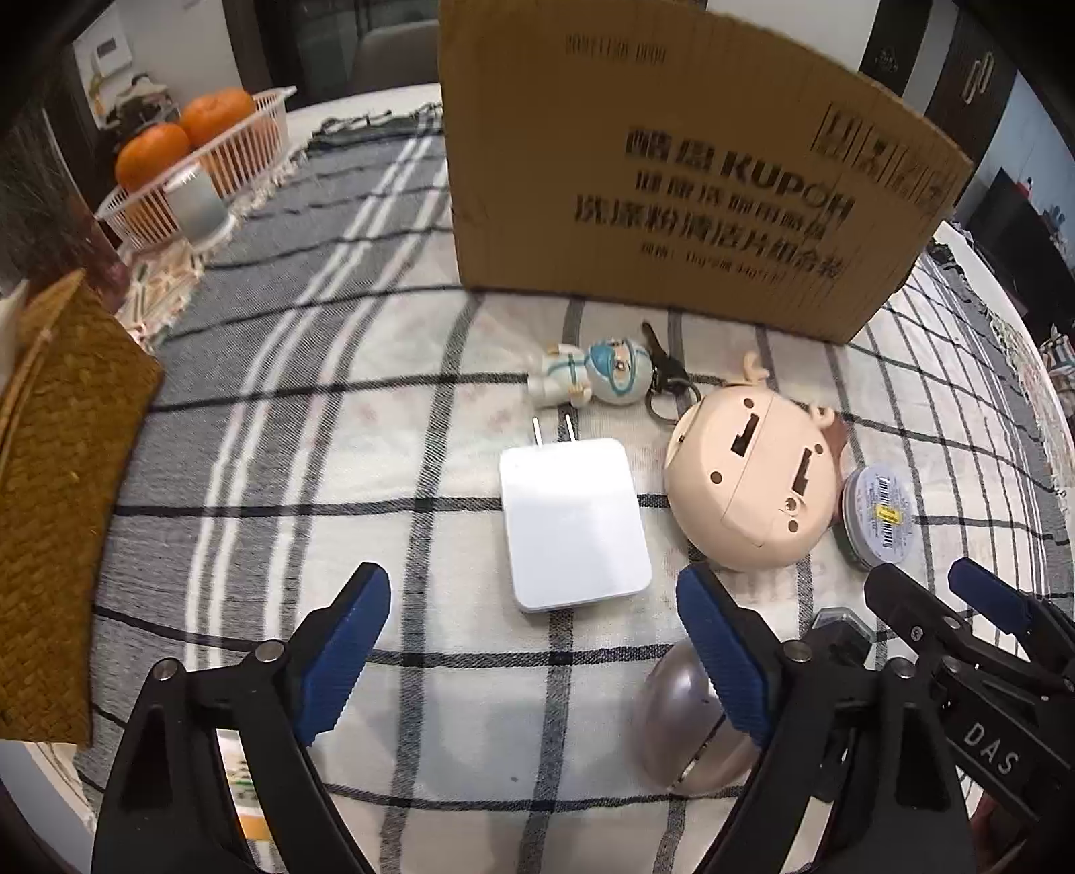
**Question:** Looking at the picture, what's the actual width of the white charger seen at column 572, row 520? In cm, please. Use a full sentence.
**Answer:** The span of the white charger seen at column 572, row 520 from edge to edge is 4.3 centimeters.

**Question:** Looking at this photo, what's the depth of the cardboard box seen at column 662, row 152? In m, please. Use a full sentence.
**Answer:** From the viewpoint of this photo, the cardboard box seen at column 662, row 152 is 0.112 meters away.

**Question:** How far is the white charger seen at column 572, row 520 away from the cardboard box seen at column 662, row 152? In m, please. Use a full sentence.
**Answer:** The distance separating the white charger seen at column 572, row 520 and the cardboard box seen at column 662, row 152 is roughly 0.132 meters.

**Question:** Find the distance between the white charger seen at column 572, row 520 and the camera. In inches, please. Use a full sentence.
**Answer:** In camera coordinates, the white charger seen at column 572, row 520 has a depth of 5.0 inches.

